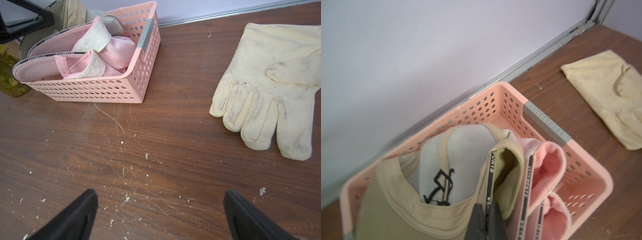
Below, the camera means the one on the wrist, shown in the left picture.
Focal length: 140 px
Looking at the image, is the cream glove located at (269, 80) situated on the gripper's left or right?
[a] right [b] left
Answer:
[a]
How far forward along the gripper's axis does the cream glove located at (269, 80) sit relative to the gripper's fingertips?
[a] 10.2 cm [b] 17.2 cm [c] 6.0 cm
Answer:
[b]
